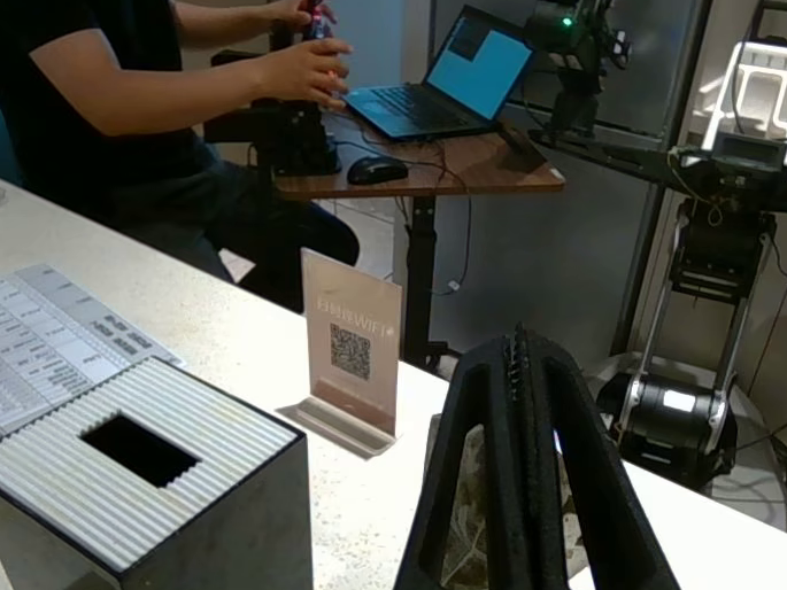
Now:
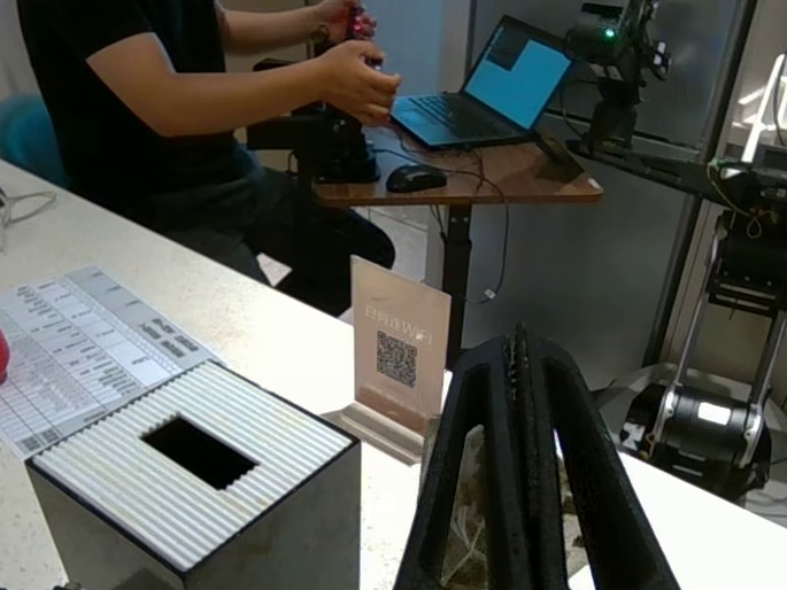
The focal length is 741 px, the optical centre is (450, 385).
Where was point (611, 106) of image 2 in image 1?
[572, 95]
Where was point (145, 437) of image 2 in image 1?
[84, 436]
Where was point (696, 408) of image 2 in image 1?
[662, 395]
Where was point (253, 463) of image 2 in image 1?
[195, 459]
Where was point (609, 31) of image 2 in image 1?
[566, 20]
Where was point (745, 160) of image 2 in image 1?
[704, 148]
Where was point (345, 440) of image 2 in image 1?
[290, 434]
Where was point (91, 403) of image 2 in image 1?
[40, 403]
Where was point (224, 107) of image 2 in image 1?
[172, 104]
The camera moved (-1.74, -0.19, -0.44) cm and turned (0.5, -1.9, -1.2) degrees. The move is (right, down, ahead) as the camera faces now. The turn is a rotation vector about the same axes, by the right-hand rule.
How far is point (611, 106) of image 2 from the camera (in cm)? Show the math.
Match in image 1: (572, 95)
Lens distortion: small
Without the rotation = (572, 95) rotated by (-0.5, 1.9, 1.2) degrees = (603, 104)
Shift in x = 603 - 611 = -8 px, too small to triangulate
Depth ~ 140.2 cm
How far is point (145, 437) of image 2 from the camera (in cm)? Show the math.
Match in image 1: (84, 436)
Lens distortion: small
Without the rotation = (84, 436) rotated by (-0.5, 1.9, 1.2) degrees = (113, 434)
Shift in x = 113 - 145 = -32 px
Pixels from centre = 113 - 450 = -337 px
Depth = (focal length * move right - pixels from centre * move ahead) / shift = (741 * (-1.74) - (-337) * (-0.44)) / (-32) = (-1289.34 - 148.28) / (-32) = -1437.62 / (-32) = 44.9 cm
